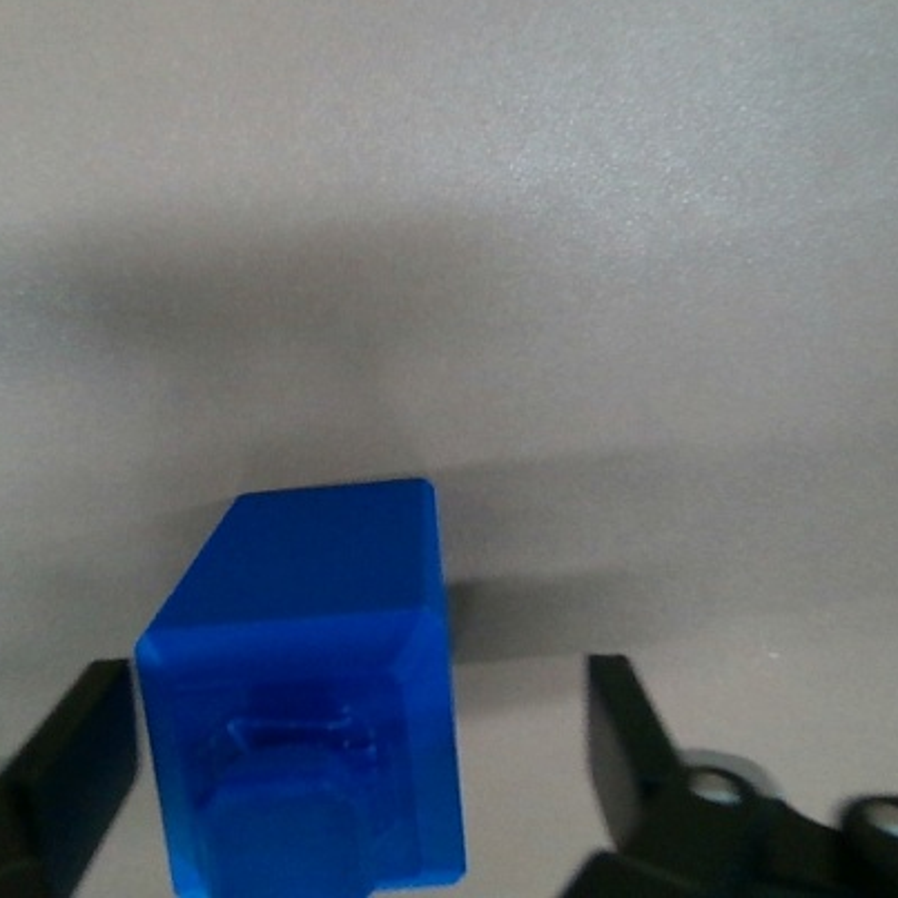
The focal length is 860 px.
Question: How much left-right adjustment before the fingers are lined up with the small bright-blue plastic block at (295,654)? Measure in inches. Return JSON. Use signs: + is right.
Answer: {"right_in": -0.3}

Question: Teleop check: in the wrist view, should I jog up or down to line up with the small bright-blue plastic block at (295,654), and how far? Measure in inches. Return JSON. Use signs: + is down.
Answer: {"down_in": -0.6}

